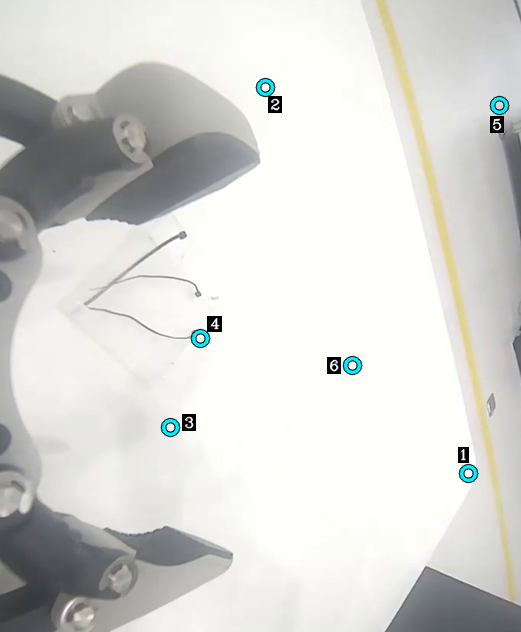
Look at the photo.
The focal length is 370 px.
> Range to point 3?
284 millimeters
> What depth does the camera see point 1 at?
622 millimeters
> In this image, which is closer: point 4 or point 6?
point 4
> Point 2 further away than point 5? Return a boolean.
false
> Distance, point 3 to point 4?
79 millimeters
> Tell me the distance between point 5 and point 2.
3131 millimeters
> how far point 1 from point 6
387 millimeters
